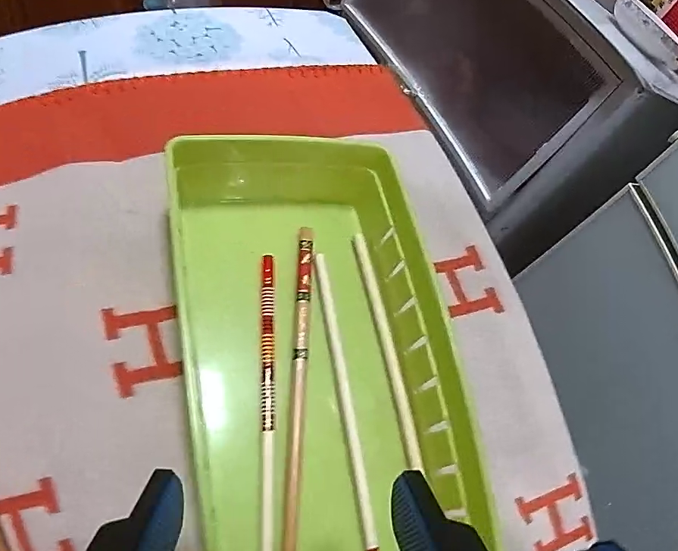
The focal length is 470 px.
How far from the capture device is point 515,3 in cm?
55.6

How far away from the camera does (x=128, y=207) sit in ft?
0.778

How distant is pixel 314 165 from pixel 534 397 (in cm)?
18.4

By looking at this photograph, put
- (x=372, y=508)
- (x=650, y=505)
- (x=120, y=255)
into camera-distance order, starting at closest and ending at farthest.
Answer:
(x=372, y=508), (x=120, y=255), (x=650, y=505)

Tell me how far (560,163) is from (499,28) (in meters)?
0.221

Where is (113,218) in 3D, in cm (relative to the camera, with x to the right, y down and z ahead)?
(-12.0, -3.5, 23.1)

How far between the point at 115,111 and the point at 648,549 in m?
0.769

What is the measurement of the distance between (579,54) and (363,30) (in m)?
0.476

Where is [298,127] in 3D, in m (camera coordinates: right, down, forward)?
(-0.025, -0.101, 0.304)

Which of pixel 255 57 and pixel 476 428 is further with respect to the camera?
pixel 255 57

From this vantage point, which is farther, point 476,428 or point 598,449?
point 598,449

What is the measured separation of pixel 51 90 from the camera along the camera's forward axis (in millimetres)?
266

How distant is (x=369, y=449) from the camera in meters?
0.213

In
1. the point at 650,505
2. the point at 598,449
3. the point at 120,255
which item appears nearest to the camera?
the point at 120,255

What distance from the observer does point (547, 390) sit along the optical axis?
0.261m

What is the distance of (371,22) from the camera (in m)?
0.835

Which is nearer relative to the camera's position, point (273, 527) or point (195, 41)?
point (273, 527)

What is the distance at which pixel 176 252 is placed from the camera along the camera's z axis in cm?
18.7

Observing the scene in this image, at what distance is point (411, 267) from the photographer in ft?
0.765

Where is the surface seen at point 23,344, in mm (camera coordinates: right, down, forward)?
(-149, 27, 183)

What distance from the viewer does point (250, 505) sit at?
0.597 ft

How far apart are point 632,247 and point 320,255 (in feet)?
1.499

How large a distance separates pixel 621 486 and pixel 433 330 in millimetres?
530
